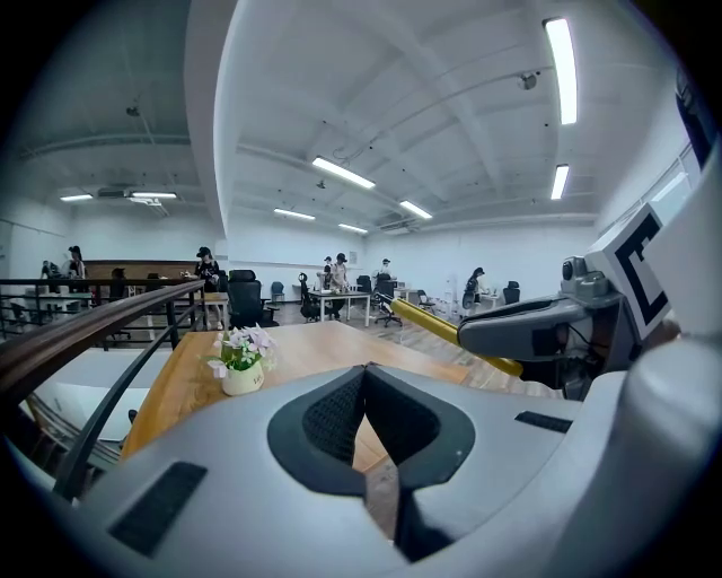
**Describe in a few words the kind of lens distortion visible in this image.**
Strong fisheye distortion, dark corners

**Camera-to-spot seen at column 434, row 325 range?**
0.16 m

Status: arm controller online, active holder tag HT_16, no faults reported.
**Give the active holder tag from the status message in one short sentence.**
The active holder tag is HT_16.

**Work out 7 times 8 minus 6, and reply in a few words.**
It is 50

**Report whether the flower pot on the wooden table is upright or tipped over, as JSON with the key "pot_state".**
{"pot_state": "upright"}

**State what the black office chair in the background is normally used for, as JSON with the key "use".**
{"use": "sitting at a desk"}

